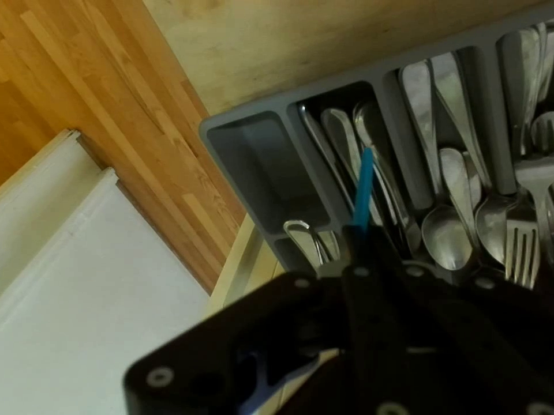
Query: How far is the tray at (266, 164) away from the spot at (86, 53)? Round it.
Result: 1.28 m.
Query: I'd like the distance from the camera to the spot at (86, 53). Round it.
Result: 1.39 m.
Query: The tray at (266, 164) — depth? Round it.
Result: 0.37 m.
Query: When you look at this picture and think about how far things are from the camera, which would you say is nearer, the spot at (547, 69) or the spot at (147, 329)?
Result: The spot at (547, 69).
